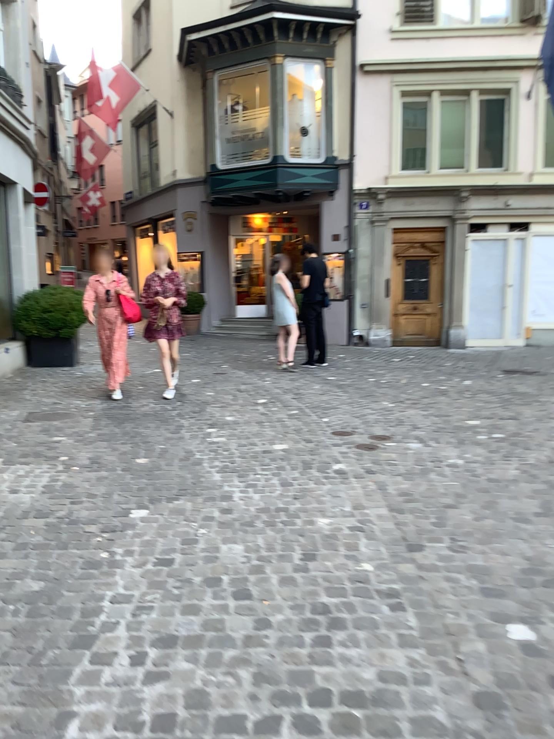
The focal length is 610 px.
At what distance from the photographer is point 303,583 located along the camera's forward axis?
2.65 m

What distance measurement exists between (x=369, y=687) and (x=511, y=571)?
1.06m

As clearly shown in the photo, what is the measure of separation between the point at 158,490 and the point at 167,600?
1.32 m

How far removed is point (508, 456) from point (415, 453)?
0.66m

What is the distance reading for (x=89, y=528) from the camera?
125 inches

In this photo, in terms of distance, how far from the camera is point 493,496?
12.0 feet

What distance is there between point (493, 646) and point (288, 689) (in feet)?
2.52

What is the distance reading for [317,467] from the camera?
14.0 ft

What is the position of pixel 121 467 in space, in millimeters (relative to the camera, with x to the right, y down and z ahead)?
(-1060, 728, 4195)

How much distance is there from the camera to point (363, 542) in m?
3.06

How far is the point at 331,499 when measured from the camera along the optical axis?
366 cm

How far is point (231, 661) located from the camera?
2.11 metres

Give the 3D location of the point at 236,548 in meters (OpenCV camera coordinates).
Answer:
(-0.19, 0.91, 2.98)

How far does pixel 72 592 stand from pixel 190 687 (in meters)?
0.81

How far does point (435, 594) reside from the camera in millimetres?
2547

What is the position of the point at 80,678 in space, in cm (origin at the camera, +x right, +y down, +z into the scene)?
(-64, 104, 200)

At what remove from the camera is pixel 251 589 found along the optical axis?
2.59 meters
